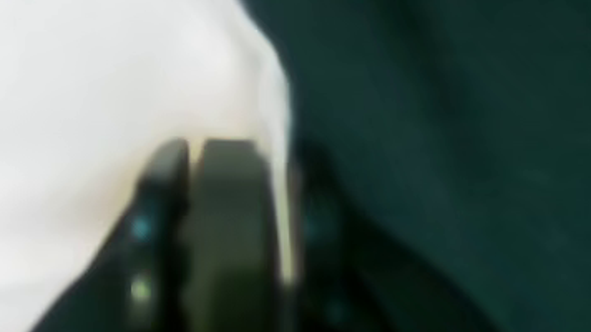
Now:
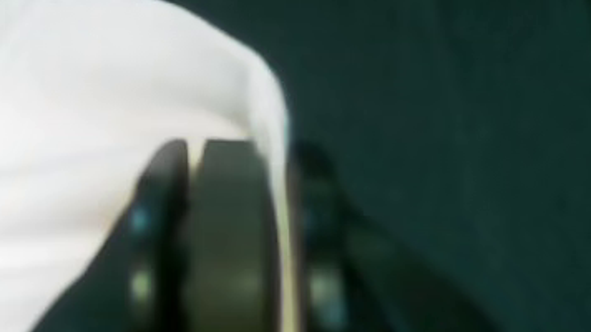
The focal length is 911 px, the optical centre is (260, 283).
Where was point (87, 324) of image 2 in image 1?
on the gripper
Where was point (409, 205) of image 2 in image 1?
out of view
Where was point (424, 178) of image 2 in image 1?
out of view
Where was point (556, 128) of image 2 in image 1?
out of view
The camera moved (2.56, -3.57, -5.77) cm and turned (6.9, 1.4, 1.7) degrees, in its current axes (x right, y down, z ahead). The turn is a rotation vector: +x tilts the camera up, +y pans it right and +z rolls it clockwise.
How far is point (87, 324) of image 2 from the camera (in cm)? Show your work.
Match in image 1: it moves with the camera, so can't triangulate
Estimated depth ≈ 8.6 cm
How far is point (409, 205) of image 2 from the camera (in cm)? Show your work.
Match in image 1: out of view, so can't triangulate
Estimated depth ≈ 23.8 cm
